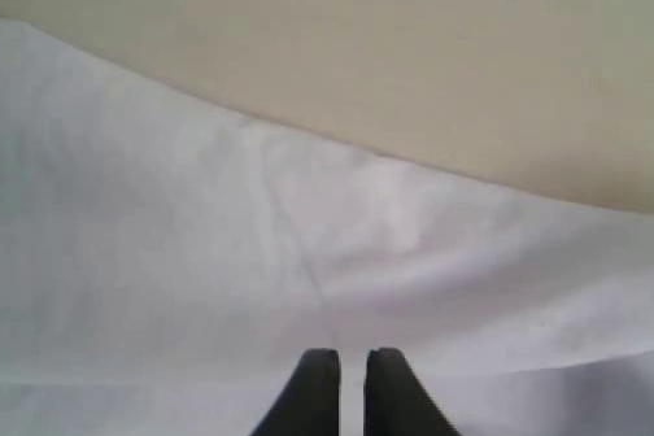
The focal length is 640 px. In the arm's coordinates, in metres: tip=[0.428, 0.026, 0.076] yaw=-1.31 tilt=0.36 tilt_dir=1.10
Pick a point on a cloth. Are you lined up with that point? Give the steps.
Cloth: pixel (149, 244)
Going straight down, the gripper lands at: (424, 279)
Gap right in the picture ≈ -0.103 m
Gap up in the picture ≈ 0.006 m
Picture right, in the arm's axes = (cos(yaw), sin(yaw)) = (cos(-1.31), sin(-1.31)) = (0.258, -0.966)
Picture up, in the arm's axes = (-sin(yaw), cos(yaw)) = (0.966, 0.258)
Move = gap right · picture right + gap up · picture up = -0.103 · (0.258, -0.966) + 0.006 · (0.966, 0.258) = (-0.021, 0.101) m
Target = tip + move = (0.428, 0.026) + (-0.021, 0.101) = (0.407, 0.127) m
Length of the move = √((-0.021)² + 0.101²) = 0.103 m
Lined up (within 0.02 m)? 0.103 ≥ 0.02, so no
